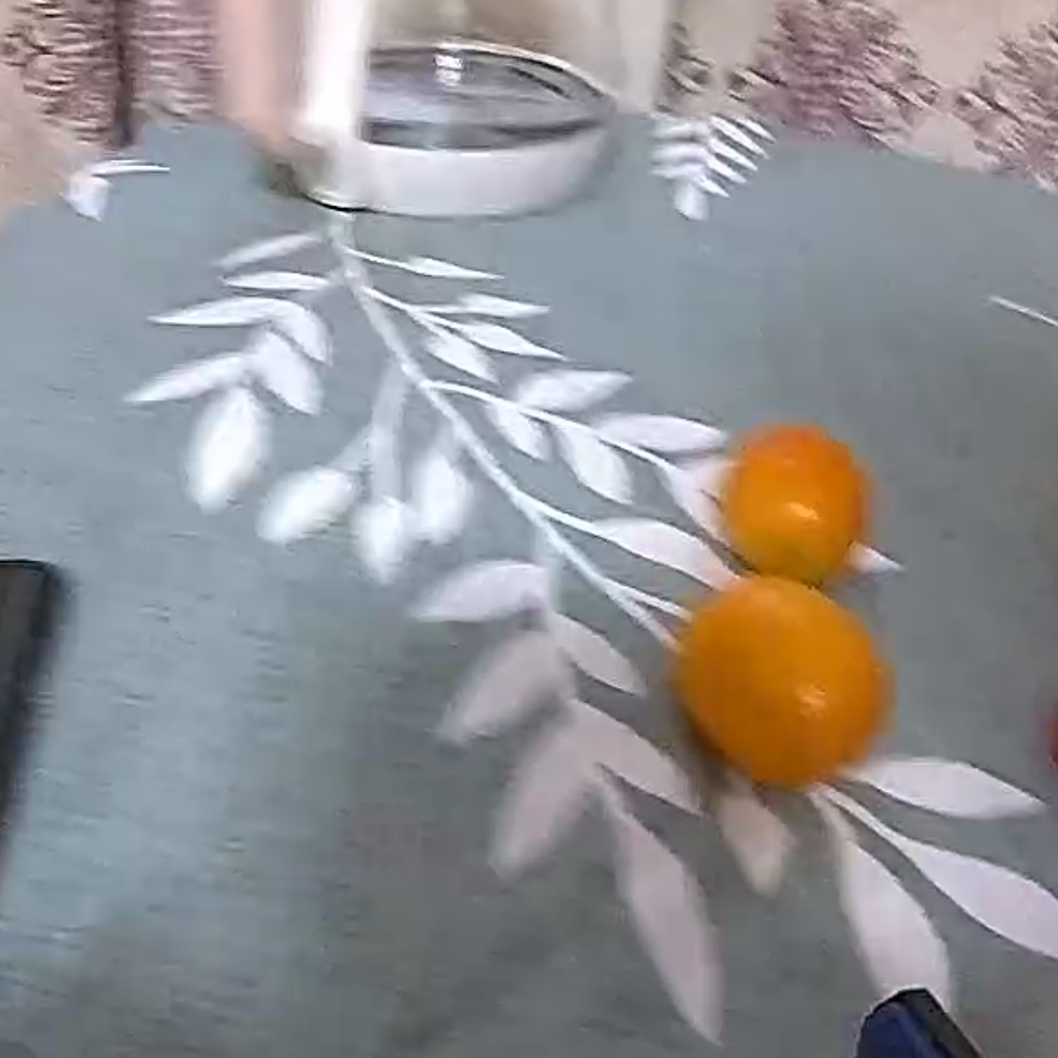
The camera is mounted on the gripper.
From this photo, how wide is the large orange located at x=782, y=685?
4.2 cm
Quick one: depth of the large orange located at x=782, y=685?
19.8 cm
